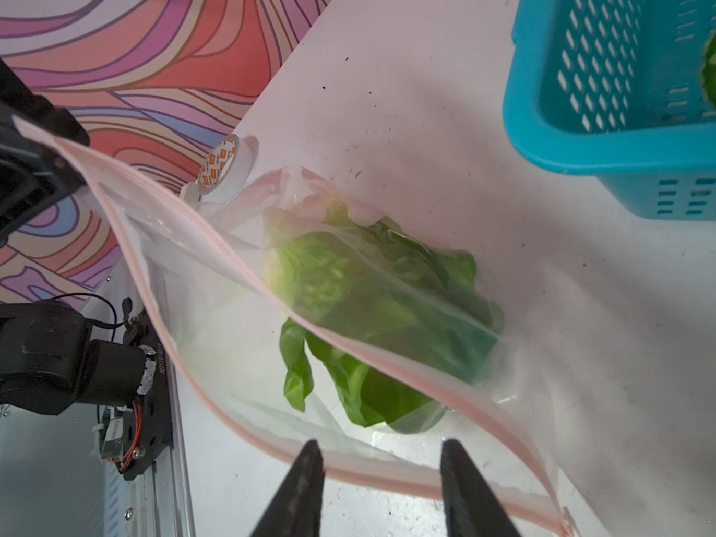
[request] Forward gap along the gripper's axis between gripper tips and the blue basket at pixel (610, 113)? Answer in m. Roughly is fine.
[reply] 0.14m
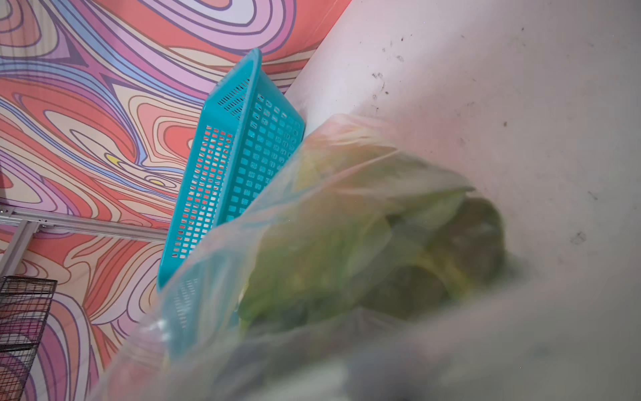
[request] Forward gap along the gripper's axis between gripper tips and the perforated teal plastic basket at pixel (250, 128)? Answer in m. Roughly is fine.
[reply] 0.21m
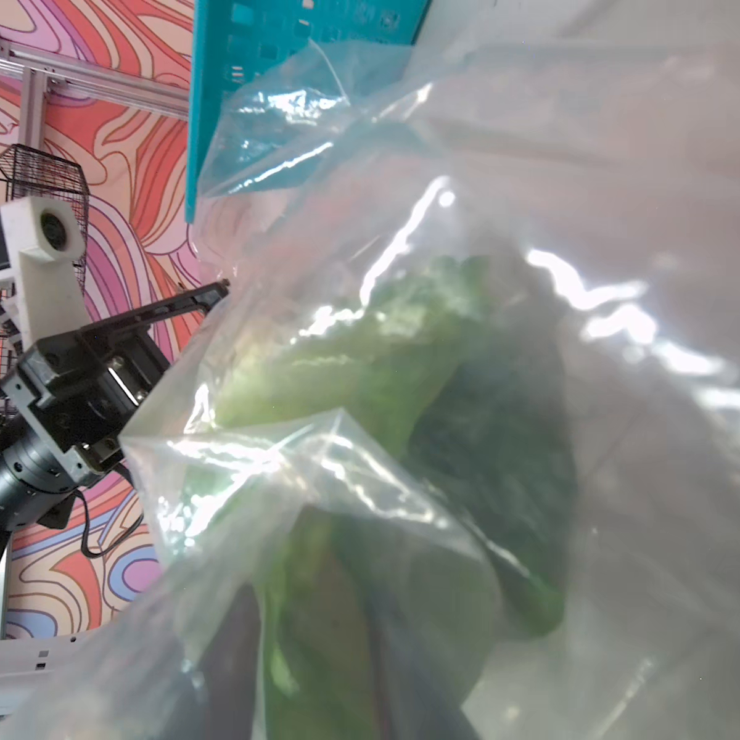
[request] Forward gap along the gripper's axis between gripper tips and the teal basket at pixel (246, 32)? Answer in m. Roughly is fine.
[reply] 0.15m
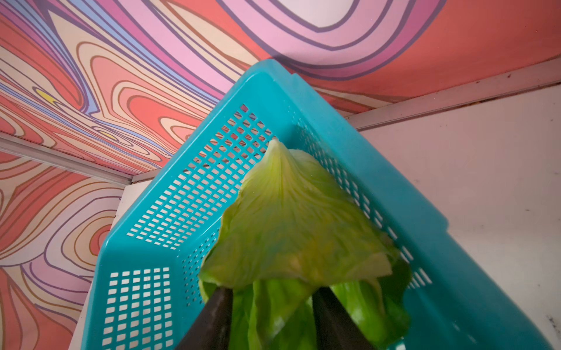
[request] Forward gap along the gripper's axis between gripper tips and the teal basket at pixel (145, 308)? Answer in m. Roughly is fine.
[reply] 0.10m
